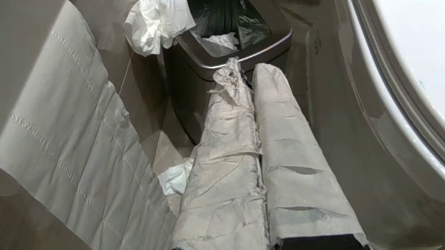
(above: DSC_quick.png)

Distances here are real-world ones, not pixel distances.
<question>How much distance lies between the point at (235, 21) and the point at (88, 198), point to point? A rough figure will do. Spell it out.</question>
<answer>twenty-two inches</answer>
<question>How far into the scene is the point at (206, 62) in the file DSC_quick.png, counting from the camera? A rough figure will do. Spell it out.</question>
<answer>twenty-four inches</answer>
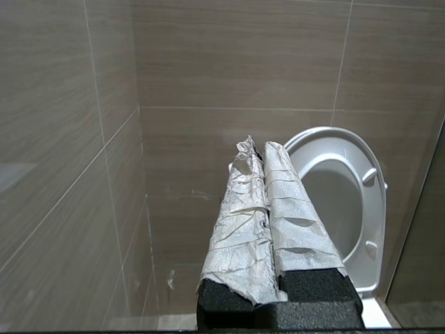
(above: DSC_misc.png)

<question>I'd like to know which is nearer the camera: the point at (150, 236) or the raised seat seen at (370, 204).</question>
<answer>the raised seat seen at (370, 204)</answer>
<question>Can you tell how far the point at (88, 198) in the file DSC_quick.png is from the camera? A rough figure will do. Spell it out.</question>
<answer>eleven inches</answer>
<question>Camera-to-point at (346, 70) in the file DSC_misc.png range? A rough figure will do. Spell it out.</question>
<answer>thirty-six inches</answer>
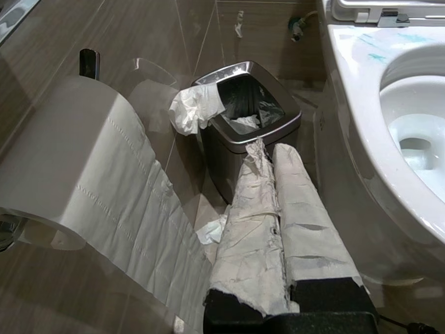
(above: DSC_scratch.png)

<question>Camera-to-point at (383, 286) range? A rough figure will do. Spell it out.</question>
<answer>twenty-eight inches</answer>
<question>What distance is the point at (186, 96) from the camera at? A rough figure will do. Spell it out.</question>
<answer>twenty-six inches</answer>
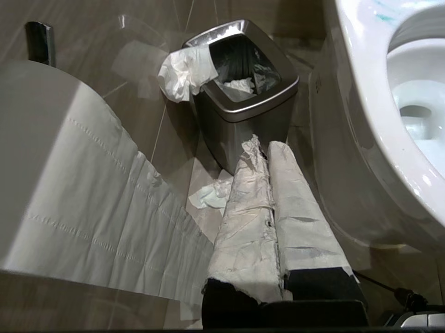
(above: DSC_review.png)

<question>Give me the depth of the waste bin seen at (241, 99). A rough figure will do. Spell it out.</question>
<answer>twenty-four inches</answer>
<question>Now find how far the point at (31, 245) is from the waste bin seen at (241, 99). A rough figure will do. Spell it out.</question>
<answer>twenty inches</answer>
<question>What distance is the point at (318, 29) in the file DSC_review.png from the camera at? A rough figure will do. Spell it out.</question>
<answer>thirty-nine inches</answer>
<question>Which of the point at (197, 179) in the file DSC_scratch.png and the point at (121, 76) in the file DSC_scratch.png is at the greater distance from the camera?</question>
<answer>the point at (197, 179) in the file DSC_scratch.png</answer>
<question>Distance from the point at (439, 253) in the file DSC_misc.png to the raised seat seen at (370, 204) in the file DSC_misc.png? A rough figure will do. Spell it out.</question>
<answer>twenty-eight inches</answer>
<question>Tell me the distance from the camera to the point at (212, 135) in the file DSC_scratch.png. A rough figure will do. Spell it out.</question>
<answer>twenty-six inches</answer>
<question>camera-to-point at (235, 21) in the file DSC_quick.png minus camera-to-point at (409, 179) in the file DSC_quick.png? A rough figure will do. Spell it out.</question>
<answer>thirteen inches</answer>
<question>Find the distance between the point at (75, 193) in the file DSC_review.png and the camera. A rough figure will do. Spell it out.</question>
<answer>six inches</answer>
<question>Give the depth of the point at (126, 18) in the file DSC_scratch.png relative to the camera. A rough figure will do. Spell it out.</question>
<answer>sixteen inches</answer>
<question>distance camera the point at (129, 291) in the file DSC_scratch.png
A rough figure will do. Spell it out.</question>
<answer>nineteen inches</answer>
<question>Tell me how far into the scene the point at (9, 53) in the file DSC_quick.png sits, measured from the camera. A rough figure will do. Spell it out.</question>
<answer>eight inches</answer>
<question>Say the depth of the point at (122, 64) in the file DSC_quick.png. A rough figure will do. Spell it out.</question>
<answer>twenty-four inches</answer>
